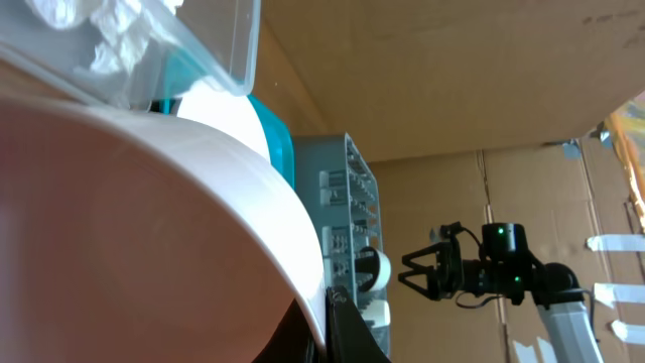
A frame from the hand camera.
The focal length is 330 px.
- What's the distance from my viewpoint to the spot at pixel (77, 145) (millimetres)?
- roughly 91 millimetres
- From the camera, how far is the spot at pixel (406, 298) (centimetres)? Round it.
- roughly 110 centimetres
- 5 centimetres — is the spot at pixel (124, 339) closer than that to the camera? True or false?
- false
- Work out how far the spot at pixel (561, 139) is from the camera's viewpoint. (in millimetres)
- roughly 1070 millimetres
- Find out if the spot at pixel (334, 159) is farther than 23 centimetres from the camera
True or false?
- true
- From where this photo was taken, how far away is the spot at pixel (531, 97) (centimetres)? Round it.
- roughly 80 centimetres
